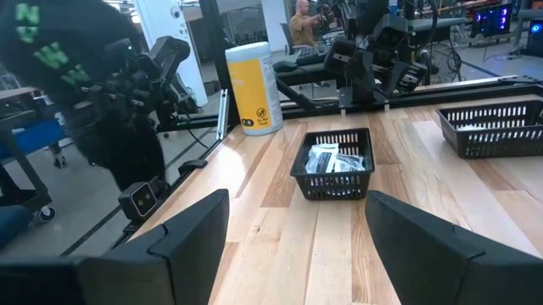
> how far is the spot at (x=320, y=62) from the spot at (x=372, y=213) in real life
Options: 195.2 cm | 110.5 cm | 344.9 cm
110.5 cm
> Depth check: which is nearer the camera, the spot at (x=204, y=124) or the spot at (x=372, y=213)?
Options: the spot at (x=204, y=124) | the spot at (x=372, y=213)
the spot at (x=372, y=213)
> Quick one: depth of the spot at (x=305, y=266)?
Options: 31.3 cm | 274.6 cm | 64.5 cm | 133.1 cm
31.3 cm
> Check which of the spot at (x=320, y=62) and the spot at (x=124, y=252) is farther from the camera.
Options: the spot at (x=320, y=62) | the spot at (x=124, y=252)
the spot at (x=320, y=62)
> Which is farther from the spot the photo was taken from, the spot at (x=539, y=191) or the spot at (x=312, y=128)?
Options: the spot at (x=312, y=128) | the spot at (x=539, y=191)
the spot at (x=312, y=128)
